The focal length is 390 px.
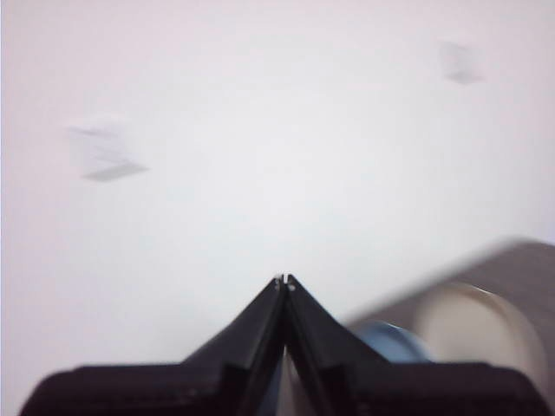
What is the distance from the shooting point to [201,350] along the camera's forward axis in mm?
85

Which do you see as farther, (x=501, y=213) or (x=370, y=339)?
(x=501, y=213)

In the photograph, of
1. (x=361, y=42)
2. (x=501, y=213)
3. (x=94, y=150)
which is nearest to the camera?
(x=94, y=150)

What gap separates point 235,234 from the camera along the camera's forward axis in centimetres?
82.1

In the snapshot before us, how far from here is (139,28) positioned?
68.9cm

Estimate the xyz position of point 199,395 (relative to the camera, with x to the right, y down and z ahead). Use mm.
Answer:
(-11, 25, 52)

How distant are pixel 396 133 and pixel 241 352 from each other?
895mm

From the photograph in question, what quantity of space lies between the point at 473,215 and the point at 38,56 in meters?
1.017

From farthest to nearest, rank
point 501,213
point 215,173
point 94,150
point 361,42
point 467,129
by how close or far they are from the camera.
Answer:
1. point 501,213
2. point 467,129
3. point 361,42
4. point 215,173
5. point 94,150

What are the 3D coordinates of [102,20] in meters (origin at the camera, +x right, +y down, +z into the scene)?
(-0.306, -0.319, 0.668)

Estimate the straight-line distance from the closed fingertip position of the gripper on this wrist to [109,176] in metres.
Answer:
0.661

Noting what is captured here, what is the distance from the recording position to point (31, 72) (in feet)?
2.101

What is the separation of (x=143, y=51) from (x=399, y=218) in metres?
0.665

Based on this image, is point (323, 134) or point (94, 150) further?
point (323, 134)

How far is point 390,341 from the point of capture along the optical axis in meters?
0.613

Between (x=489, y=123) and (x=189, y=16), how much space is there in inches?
29.55

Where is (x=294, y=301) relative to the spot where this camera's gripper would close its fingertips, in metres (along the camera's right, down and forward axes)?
(0.003, -0.001, -0.024)

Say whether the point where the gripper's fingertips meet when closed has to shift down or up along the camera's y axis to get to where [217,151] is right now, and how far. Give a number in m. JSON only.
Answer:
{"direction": "up", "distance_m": 0.140}

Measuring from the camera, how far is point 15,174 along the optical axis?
2.147ft

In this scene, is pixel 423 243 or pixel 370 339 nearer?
pixel 370 339

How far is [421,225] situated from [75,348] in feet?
2.645

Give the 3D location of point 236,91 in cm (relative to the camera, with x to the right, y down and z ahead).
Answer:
(-9.2, -22.8, 76.6)

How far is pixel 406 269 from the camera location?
1.001m

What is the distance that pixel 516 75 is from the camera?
987mm

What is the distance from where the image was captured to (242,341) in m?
0.087

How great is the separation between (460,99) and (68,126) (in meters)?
0.847

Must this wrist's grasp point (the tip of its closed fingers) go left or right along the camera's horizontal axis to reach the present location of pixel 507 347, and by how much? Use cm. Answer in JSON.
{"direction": "right", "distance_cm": 33.5}
